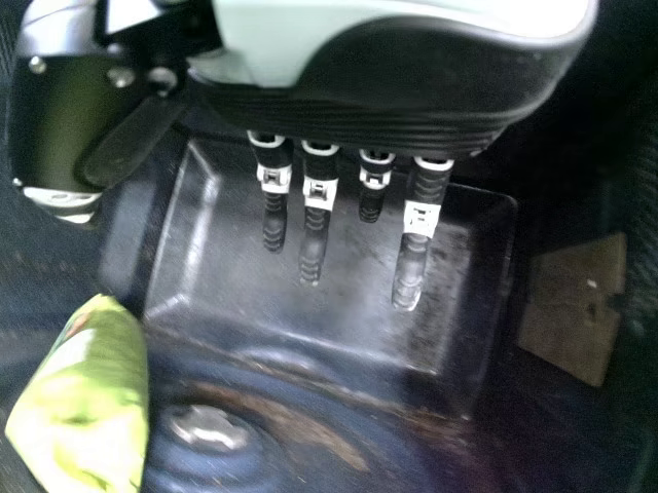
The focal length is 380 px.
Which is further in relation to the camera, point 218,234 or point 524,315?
point 218,234

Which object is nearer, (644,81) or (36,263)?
(644,81)

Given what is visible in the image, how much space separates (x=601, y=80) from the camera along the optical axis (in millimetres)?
119

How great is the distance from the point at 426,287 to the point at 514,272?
0.07 m

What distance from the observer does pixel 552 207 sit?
0.19m

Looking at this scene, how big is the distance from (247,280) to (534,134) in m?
0.26

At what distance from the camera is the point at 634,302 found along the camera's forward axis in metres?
0.09

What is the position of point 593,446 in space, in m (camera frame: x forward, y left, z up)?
(0.092, -0.083, -0.074)

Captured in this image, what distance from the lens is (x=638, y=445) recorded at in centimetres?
6.9

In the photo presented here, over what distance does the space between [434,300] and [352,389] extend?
0.10 m

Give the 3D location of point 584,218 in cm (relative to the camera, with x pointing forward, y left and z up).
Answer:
(14.6, -10.7, 0.2)

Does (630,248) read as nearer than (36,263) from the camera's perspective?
Yes

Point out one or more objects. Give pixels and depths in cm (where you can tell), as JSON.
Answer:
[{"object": "biscuit packet", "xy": [86, 402]}, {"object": "metal turntable hub", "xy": [210, 427], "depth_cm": 15.4}]

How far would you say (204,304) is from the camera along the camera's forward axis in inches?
12.95

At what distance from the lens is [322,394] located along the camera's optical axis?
9.80 inches

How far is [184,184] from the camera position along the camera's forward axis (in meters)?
0.33

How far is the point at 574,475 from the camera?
96 millimetres

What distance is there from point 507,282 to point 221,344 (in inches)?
9.15
